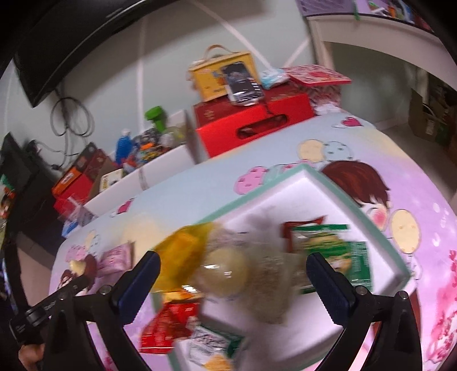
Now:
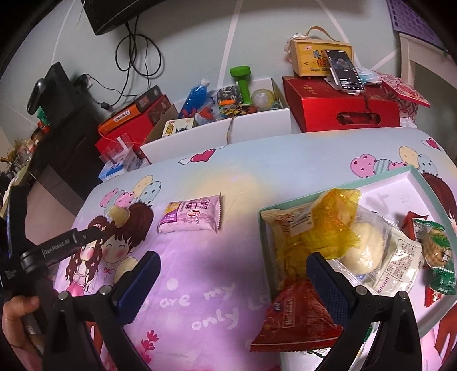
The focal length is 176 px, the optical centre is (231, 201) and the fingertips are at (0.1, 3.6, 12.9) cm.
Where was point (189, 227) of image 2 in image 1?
[112, 270]
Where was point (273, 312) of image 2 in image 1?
[147, 326]
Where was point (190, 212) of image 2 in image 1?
[109, 259]
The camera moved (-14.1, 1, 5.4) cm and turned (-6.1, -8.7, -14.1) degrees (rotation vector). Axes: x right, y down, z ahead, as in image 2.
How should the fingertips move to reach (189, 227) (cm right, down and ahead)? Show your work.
Same point in image 1: (112, 270)
Lens distortion: too large to triangulate
Depth ~ 24.1 cm
Right of the camera ~ -6.0 cm
Down from the camera ~ 3.7 cm
From the fingertips = (right, down, depth) - fingertips = (-6.0, 3.7, 24.1) - (0.1, 3.6, 12.9) = (-6.1, 0.1, 11.2) cm
If I closed now, would that point be between the fingertips? no
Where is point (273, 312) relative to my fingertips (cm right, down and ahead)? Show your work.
Same point in image 1: (147, 326)
Lens distortion: too large to triangulate
Depth ~ 12.4 cm
Right of the camera ~ 3.5 cm
Down from the camera ~ 9.4 cm
From the fingertips = (right, down, depth) - fingertips = (3.5, 9.4, 12.4) - (0.1, 3.6, 12.9) = (3.4, 5.8, -0.5) cm
If I closed now, would that point be between the fingertips? no
